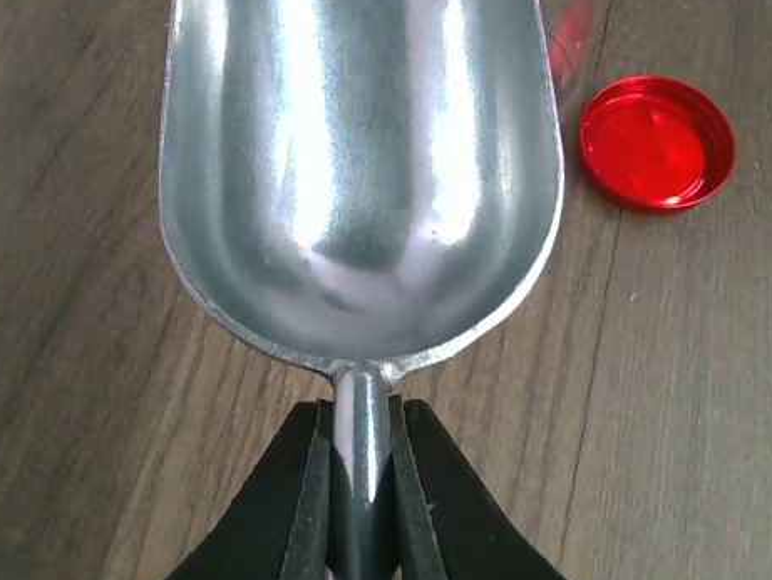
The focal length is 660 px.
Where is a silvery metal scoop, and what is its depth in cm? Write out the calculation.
Location: (360, 171)
Opposite edges: (161, 203), (560, 203)
Size in pixels = 560 - 161 = 399 px
Actual size ~ 5.6 cm
Distance from the camera = focal length * actual size / size in pixels = 660 * 5.6 / 399 = 9.3 cm
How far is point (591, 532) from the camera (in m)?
0.235
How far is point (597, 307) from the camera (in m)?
0.268
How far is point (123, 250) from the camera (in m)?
0.297
